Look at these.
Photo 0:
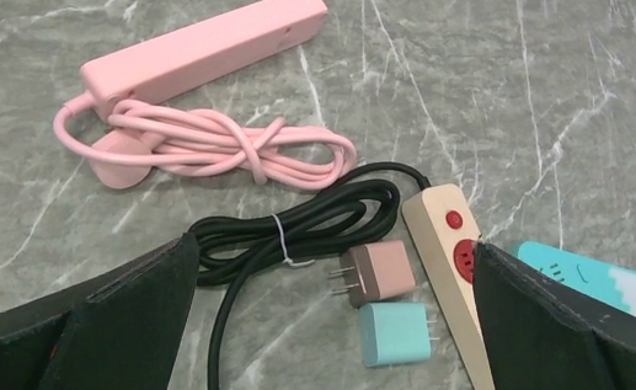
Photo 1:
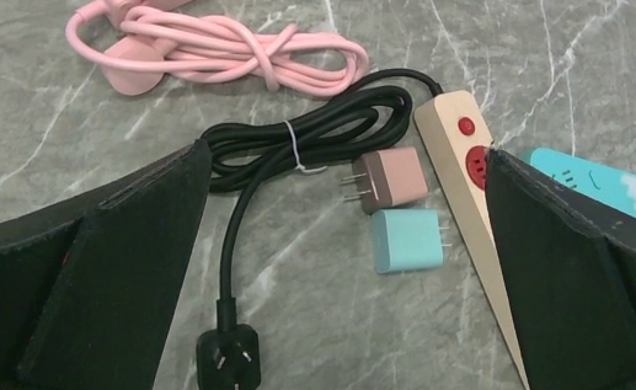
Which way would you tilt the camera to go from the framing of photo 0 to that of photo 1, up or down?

Down

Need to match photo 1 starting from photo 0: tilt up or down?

Down

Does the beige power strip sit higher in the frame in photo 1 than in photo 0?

Yes

